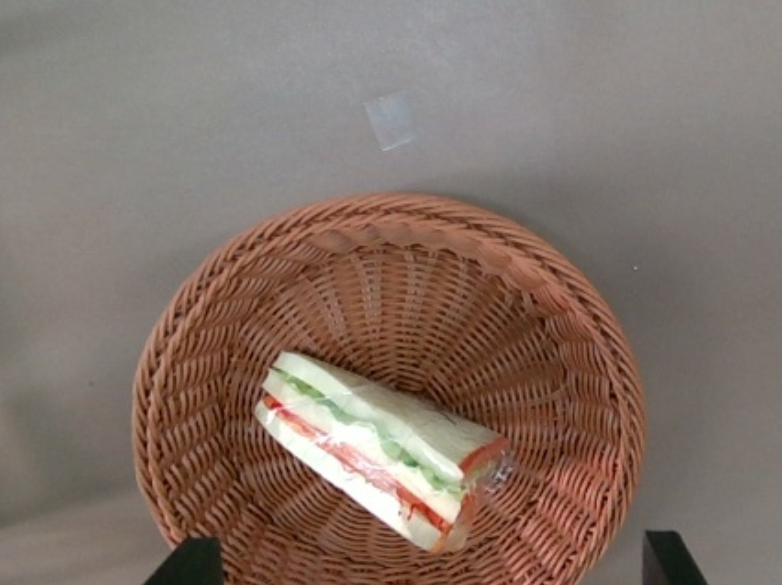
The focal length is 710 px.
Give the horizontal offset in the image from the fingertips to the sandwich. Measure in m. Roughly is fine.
left: 0.04
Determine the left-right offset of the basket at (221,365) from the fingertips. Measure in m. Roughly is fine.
left: 0.15
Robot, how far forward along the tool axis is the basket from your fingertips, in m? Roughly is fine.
0.27
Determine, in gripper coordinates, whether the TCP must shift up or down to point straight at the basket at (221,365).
down
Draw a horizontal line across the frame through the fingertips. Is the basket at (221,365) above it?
yes
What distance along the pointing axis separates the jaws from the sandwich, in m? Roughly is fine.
0.20
